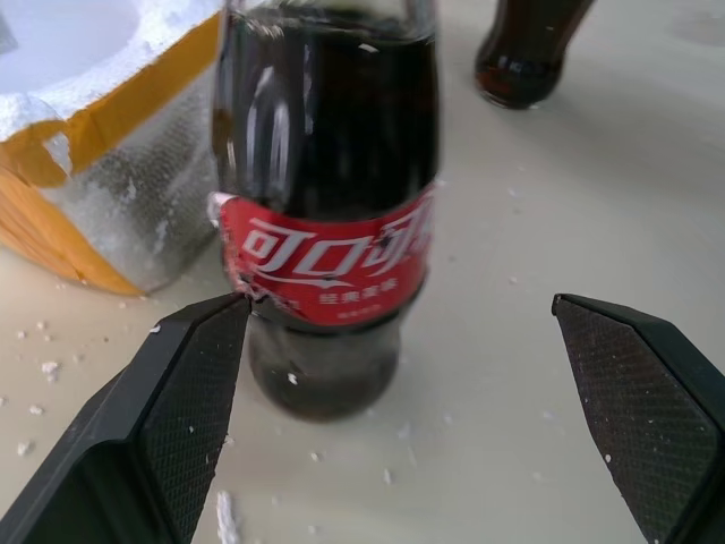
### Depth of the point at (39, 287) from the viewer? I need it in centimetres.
19.3 cm

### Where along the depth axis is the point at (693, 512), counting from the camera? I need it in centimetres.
6.2 cm

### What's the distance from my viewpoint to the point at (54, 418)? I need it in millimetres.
164 mm

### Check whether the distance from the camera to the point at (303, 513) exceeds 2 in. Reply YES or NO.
YES

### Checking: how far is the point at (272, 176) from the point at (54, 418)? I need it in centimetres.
14.4 cm

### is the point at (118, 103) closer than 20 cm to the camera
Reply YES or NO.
YES

